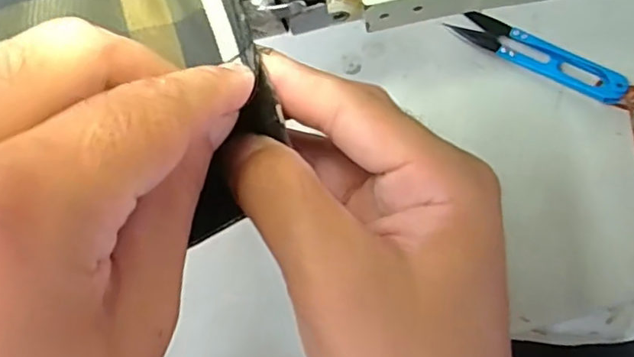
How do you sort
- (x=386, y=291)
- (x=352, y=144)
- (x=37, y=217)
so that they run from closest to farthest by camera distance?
(x=37, y=217) < (x=386, y=291) < (x=352, y=144)

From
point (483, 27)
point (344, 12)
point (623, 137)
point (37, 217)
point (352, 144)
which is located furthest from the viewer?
point (483, 27)

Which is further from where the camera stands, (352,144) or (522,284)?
(522,284)

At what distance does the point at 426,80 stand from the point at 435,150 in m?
0.150

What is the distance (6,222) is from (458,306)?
0.113 m

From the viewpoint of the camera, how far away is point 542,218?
1.007 ft

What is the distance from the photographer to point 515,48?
31.9 cm

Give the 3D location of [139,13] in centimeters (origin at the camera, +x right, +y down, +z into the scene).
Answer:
(-5.6, -5.3, 19.7)

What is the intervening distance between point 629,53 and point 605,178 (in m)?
0.072

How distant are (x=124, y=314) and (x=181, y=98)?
5.0 centimetres

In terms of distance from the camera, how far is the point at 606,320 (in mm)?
331

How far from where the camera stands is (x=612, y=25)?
1.023 ft

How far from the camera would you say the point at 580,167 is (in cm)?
30.1

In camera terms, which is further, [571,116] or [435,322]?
[571,116]

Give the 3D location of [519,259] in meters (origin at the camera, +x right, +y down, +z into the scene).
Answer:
(0.105, 0.042, 0.307)

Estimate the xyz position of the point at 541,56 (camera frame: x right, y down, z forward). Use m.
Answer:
(0.123, -0.066, 0.314)

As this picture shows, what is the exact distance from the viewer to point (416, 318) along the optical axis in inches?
6.45

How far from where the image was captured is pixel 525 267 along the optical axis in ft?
1.000

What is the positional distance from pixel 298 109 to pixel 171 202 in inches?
2.05

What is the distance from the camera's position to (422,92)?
324mm

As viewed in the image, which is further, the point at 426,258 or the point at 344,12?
the point at 344,12

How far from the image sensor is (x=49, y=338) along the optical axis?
11.4 cm

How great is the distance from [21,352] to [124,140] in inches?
1.62
